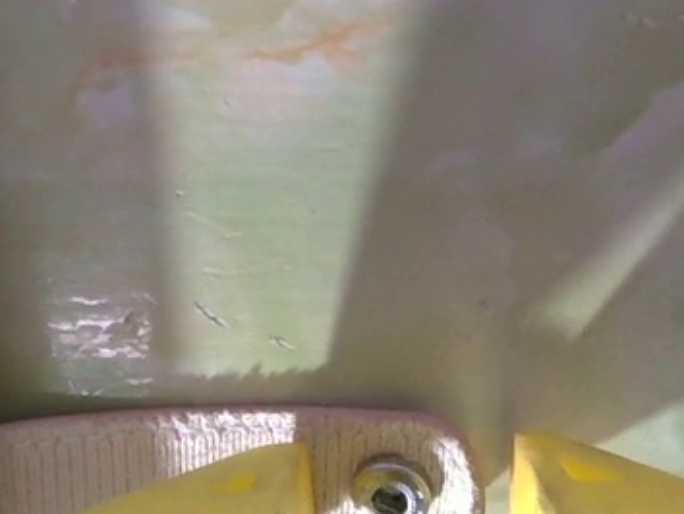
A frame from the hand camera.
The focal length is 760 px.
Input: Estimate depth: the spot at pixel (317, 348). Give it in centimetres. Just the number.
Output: 9.3
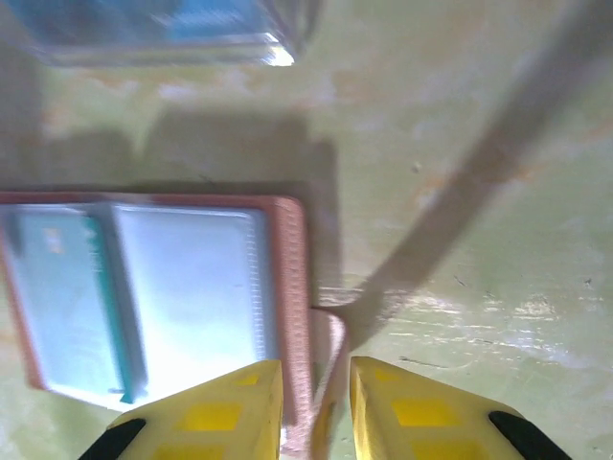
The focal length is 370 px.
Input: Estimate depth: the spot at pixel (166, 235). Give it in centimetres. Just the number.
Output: 13.0
